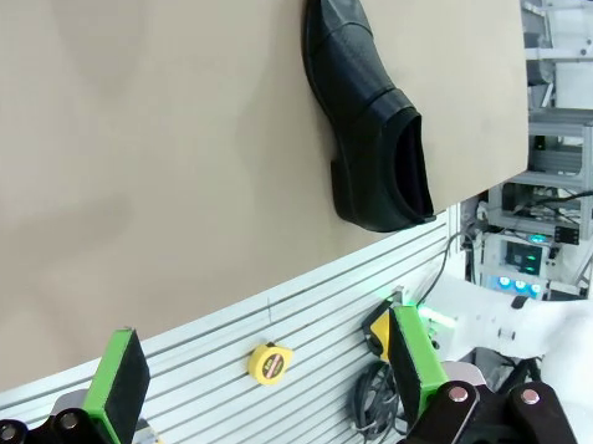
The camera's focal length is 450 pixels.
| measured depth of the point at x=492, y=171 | 76 cm |
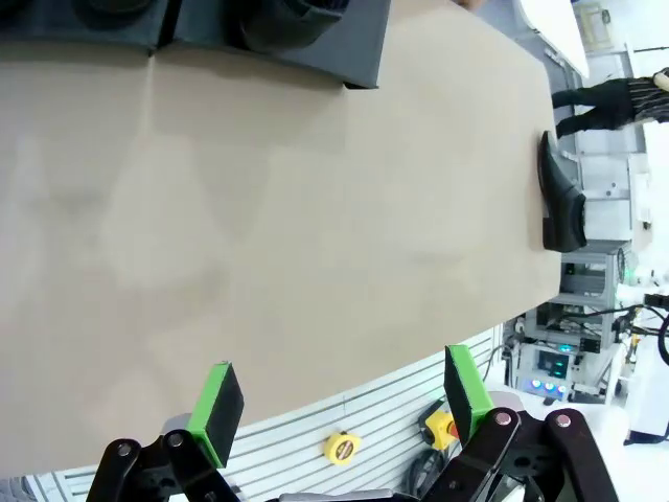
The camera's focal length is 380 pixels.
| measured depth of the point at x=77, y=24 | 19 cm |
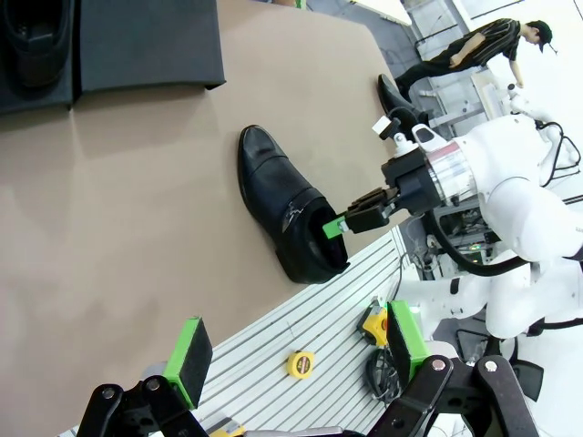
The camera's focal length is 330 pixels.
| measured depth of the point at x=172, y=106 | 46 cm |
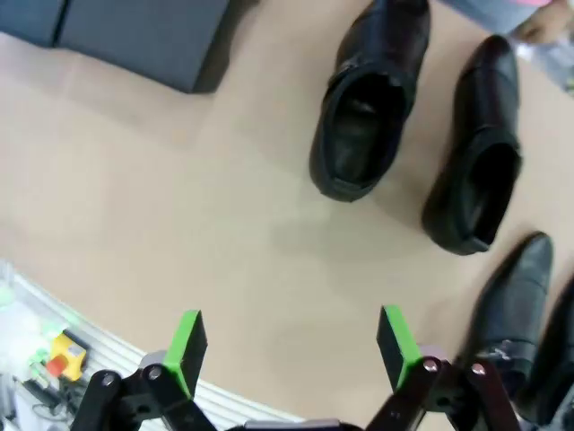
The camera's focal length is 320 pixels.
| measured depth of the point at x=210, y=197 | 37 cm |
